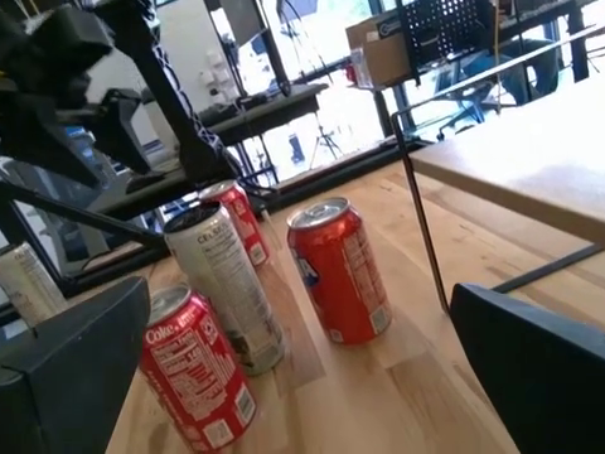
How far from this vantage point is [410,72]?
246.5 centimetres

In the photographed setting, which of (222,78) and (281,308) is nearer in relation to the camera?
(281,308)

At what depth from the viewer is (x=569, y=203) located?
0.592 feet

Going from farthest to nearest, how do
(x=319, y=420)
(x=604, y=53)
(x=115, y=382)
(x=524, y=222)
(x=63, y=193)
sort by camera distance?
(x=604, y=53) > (x=63, y=193) > (x=524, y=222) > (x=319, y=420) > (x=115, y=382)

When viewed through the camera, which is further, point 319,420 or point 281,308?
point 281,308

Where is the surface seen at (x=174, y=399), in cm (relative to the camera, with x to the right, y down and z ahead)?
(-9.0, 12.1, 28.2)

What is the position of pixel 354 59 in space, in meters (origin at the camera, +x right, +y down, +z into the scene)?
(0.326, -1.054, 2.628)

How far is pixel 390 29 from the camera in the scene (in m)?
2.39

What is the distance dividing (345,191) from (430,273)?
33.2 cm

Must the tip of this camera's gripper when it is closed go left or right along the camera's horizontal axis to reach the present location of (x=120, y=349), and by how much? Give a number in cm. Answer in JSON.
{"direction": "left", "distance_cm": 4.1}

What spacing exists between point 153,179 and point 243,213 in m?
0.72

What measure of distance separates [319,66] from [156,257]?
10.027 feet

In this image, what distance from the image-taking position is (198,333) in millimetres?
281

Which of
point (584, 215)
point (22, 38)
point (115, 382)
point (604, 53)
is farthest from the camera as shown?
point (604, 53)

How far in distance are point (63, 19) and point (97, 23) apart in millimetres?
28

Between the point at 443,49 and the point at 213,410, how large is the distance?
253.4 centimetres

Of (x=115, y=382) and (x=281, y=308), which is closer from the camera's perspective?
(x=115, y=382)

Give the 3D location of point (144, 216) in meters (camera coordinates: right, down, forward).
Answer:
(-0.442, -0.030, 1.119)

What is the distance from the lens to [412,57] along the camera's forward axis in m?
2.40

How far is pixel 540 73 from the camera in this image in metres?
3.12

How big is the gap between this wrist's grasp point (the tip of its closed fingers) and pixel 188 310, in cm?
19.4

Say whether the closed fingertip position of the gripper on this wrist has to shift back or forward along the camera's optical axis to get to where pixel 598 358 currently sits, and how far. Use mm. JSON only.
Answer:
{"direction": "back", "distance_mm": 38}

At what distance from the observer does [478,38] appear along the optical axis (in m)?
2.37

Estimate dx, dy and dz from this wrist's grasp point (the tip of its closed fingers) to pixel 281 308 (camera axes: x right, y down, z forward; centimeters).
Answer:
(-2.6, 7.3, 35.4)

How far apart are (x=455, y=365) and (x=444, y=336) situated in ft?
0.11

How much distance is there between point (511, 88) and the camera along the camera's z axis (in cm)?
311.3

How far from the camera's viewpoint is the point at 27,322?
54.3 centimetres
